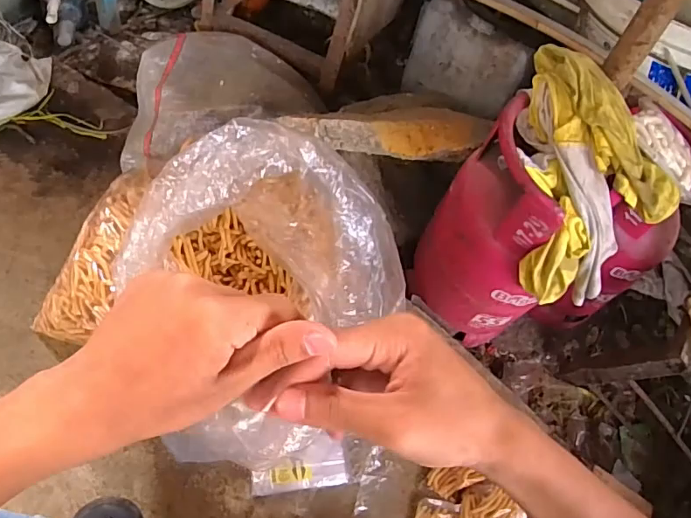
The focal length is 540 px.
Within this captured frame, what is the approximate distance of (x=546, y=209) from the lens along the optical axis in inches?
23.66

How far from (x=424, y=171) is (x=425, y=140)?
0.694 feet

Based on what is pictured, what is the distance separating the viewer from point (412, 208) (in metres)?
0.973

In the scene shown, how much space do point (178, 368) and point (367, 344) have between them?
0.093 metres

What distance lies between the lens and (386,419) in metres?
0.245

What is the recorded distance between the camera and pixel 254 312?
0.826 feet

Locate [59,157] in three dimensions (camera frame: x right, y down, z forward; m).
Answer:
(-0.529, -0.212, 0.911)

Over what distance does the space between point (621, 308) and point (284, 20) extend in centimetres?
117.2

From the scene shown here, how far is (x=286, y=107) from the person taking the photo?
919 mm

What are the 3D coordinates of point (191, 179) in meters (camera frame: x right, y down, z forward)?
(-0.167, -0.091, 0.576)

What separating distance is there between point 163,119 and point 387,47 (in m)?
0.716

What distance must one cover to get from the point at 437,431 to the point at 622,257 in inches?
26.68

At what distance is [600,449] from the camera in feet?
3.172

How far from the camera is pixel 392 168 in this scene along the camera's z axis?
0.944m

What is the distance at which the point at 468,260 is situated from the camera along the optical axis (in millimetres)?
765

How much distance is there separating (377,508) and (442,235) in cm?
41.6

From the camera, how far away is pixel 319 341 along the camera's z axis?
251mm

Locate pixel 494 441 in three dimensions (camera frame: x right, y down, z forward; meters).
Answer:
(0.081, 0.087, 0.258)
